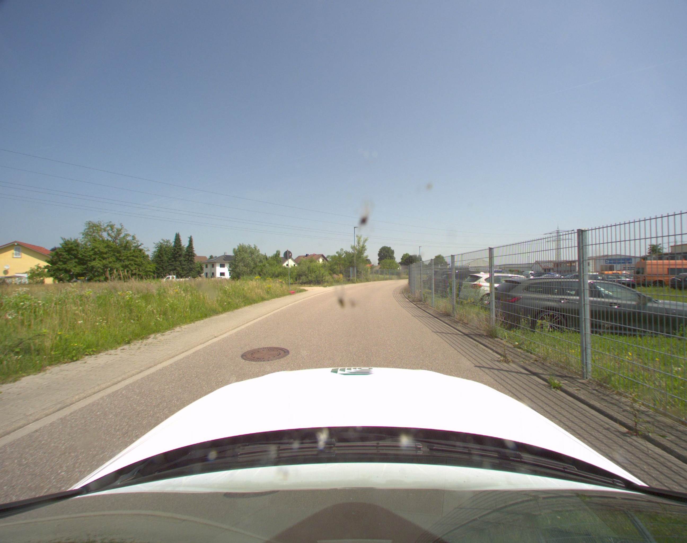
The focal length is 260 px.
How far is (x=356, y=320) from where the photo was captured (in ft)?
26.2

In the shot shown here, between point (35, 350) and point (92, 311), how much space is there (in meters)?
1.51

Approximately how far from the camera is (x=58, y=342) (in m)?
4.26

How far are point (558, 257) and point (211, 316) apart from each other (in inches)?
350

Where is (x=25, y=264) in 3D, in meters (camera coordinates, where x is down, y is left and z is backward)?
(-1.10, 68.43, -54.50)

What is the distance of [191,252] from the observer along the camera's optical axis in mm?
71502

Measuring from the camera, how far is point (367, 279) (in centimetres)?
4035

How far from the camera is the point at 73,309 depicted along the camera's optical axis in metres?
5.36

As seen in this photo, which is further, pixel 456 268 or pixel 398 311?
pixel 398 311

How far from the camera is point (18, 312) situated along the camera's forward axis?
480 centimetres

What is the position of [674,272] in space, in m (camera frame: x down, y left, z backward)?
(0.02, -3.27, -2.58)

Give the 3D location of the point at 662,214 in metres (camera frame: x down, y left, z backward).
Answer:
(-0.56, -3.22, -2.63)

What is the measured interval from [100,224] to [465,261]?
85.3 metres

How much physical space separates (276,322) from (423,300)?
8.04m

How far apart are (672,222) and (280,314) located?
890 cm

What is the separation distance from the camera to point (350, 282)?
33.2m

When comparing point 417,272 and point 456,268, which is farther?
point 417,272

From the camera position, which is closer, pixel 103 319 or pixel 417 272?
pixel 103 319

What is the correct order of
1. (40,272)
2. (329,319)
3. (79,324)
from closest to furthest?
(79,324)
(329,319)
(40,272)

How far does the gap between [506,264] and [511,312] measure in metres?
1.00

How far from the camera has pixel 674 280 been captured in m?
2.57

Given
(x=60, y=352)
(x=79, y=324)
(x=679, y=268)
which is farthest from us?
(x=79, y=324)

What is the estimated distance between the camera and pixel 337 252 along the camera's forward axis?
3738 cm
